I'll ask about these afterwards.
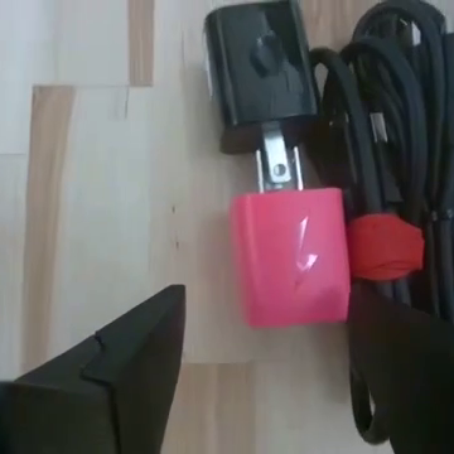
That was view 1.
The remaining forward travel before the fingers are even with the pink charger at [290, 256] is 0.009 m.
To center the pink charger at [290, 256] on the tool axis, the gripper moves 0.007 m right and 0.008 m up.
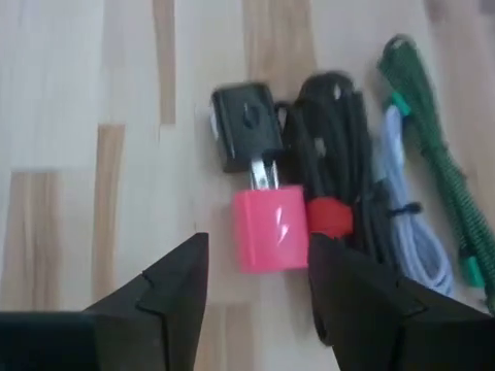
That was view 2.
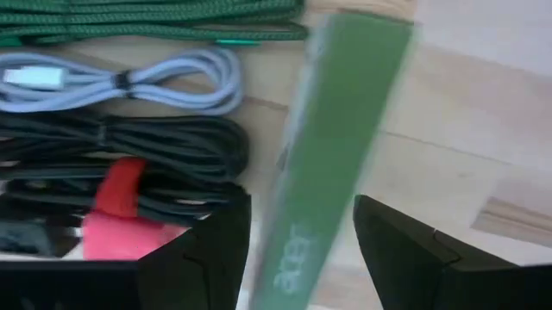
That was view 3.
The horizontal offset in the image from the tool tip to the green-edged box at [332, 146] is 0.001 m right.
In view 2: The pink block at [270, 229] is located 0.046 m from the end effector's fingertips.
